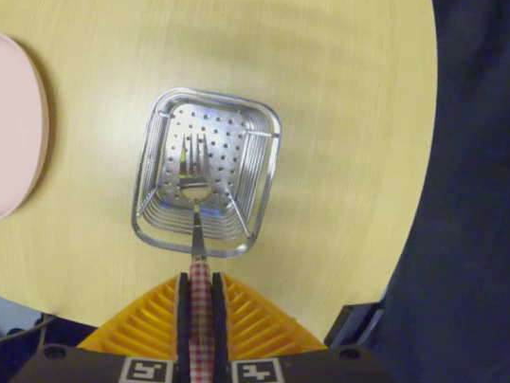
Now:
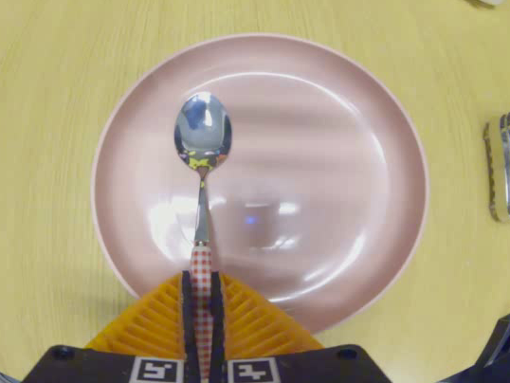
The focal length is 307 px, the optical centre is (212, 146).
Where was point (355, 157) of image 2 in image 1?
[16, 118]
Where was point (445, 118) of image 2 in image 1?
[118, 91]
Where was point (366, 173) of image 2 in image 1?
[20, 130]
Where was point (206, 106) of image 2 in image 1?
out of view
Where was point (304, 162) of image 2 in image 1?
out of view
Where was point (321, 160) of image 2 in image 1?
out of view
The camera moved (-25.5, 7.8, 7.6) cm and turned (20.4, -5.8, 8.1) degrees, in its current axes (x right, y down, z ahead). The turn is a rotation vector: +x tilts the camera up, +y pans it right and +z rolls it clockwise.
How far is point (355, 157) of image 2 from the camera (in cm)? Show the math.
Match in image 1: (16, 118)
Lens distortion: too large to triangulate
Depth by eye ~ 18.6 cm
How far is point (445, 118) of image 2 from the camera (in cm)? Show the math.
Match in image 1: (118, 91)
Lens distortion: too large to triangulate
Depth by eye ~ 20.1 cm
